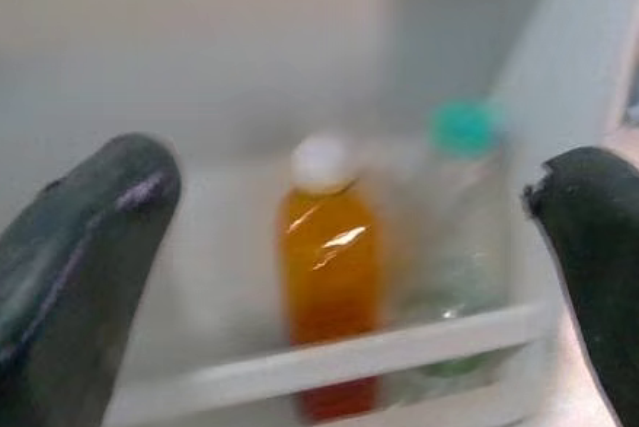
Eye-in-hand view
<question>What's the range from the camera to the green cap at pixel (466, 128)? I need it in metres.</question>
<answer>I'd say 0.274 m.</answer>
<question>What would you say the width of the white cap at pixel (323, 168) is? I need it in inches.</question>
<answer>roughly 1.3 in</answer>
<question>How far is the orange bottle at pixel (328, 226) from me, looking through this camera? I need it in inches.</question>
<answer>Depth: 11.9 in.</answer>
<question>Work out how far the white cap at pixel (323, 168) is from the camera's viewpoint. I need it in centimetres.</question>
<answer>Maybe 30.0 cm.</answer>
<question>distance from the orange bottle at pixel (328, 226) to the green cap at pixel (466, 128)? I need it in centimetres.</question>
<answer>I'd say 8.6 cm.</answer>
